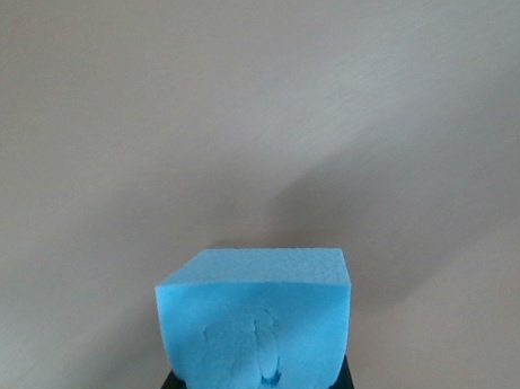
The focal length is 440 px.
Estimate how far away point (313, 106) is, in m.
0.222
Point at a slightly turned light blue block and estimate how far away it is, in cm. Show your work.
Location: (254, 319)
Edges: (172, 362), (341, 362)
Span in the image = 341 − 172 = 169 px
Actual span ≈ 5.0 cm
Depth = focal length × actual span / span in the image = 440 × 5.0 / 169 = 13.0 cm
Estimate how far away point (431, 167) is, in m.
0.226
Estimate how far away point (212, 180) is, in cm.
22.6
